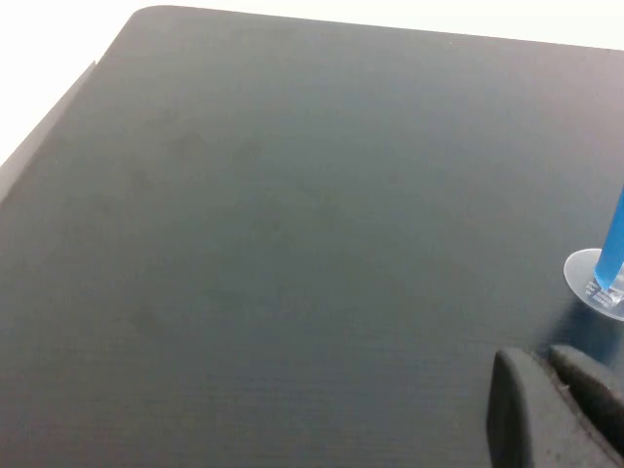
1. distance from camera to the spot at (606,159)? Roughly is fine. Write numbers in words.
forty centimetres
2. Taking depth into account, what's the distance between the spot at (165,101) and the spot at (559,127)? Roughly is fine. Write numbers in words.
twenty-eight centimetres
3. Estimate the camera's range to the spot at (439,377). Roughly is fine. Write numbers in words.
twenty-four centimetres
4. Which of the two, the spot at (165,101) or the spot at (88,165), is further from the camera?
the spot at (165,101)
